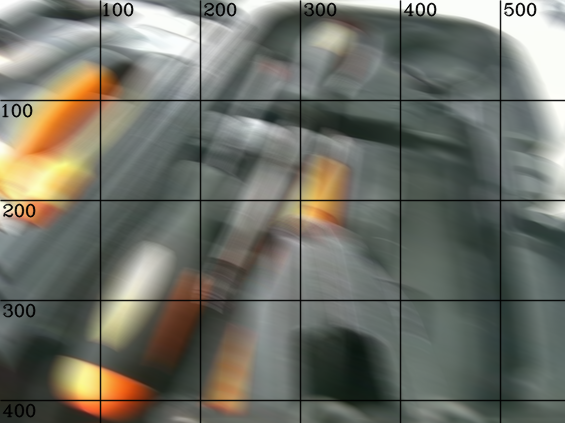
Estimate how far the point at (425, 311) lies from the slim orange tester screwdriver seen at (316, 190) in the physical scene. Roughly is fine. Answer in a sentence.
The direct distance between the slim orange tester screwdriver seen at (316, 190) and the point at (425, 311) works out to 5 cm.
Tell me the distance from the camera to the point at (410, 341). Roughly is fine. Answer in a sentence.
The camera depth at the point at (410, 341) is 9 cm.
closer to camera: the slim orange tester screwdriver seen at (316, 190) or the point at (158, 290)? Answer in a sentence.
Of the point at (158, 290) and the slim orange tester screwdriver seen at (316, 190), the one nearer the lens is the point at (158, 290).
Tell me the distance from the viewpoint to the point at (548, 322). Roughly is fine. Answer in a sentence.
The camera is separated from the point at (548, 322) by 8 cm.
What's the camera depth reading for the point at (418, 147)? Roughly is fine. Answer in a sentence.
The point at (418, 147) is at a depth of 15 cm.
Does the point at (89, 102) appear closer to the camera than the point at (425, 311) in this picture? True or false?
false
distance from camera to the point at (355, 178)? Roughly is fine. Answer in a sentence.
The point at (355, 178) appears at a camera distance of 12 cm.
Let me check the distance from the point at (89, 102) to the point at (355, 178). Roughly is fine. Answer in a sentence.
The direct distance between the point at (89, 102) and the point at (355, 178) works out to 13 cm.
